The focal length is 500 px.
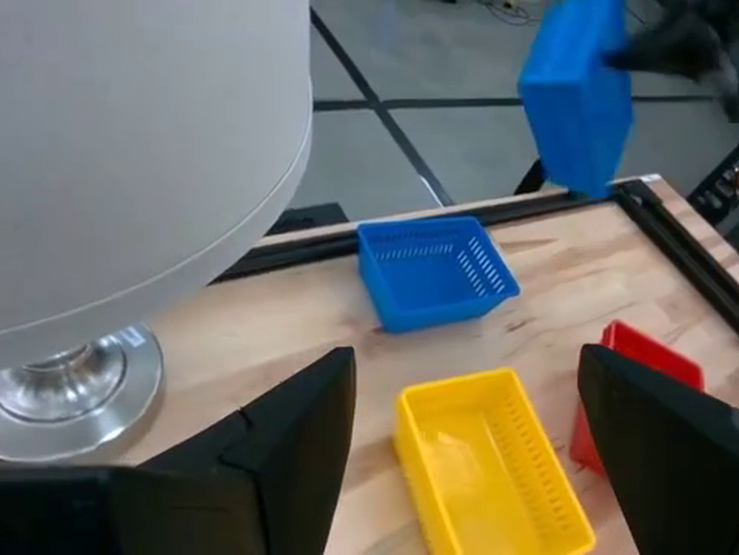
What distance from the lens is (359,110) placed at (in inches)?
93.95

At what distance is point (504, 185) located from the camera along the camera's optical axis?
2343 millimetres

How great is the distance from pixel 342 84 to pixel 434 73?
0.660 metres

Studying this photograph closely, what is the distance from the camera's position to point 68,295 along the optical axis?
135 mm

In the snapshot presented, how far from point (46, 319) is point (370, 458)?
0.331 meters

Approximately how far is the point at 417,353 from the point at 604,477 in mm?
222

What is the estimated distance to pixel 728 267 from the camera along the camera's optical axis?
2.546ft

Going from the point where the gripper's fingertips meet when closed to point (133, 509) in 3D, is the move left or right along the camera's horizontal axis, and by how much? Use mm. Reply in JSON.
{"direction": "left", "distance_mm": 40}

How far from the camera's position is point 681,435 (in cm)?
6.6

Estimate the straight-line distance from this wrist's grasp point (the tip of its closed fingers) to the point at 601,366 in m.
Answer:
0.028

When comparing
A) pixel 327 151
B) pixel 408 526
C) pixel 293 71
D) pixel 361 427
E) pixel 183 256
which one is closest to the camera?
pixel 183 256

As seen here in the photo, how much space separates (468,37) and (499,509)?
11.380ft

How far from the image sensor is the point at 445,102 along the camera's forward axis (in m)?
2.674

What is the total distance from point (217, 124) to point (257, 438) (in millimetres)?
106

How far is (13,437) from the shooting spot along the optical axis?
0.345m

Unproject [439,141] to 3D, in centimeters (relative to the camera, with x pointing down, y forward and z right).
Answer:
(-66.6, 242.3, 34.7)

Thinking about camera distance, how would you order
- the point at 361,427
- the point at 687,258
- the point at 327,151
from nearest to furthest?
the point at 361,427 → the point at 687,258 → the point at 327,151

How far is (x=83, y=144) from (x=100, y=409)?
0.299m

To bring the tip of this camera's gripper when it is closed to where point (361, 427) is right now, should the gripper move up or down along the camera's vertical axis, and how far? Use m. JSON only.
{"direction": "down", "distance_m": 0.111}

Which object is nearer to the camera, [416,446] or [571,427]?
[416,446]

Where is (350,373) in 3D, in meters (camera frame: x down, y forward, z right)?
(0.019, 0.097, -0.003)

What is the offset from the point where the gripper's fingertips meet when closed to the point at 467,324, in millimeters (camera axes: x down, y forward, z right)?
(32, 439, 88)

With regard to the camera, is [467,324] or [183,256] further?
[467,324]

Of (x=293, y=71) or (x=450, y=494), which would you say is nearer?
(x=293, y=71)

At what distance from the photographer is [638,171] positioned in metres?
2.858

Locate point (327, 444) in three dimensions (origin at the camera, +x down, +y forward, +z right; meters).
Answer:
(0.028, 0.084, -0.007)

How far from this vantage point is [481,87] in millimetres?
2917
